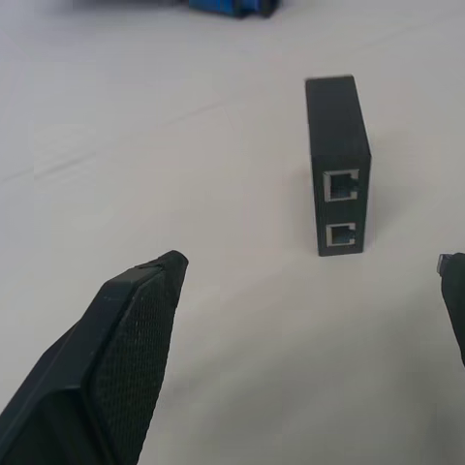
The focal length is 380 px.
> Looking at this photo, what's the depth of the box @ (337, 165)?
13.3 centimetres
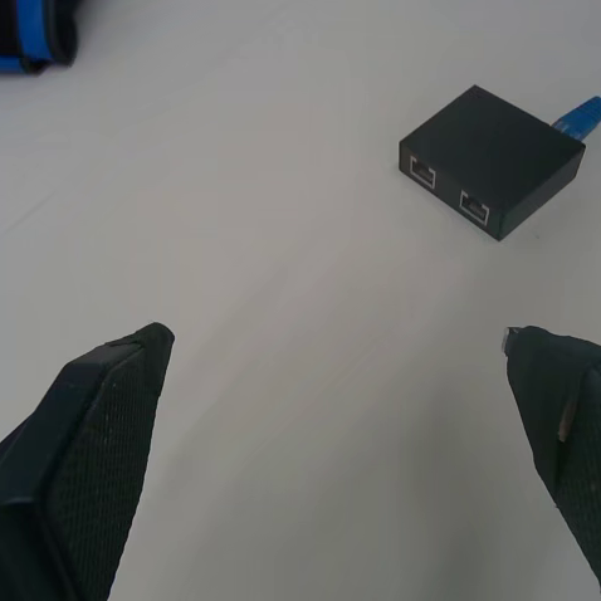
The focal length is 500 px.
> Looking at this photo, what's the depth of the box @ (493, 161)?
19.4 centimetres
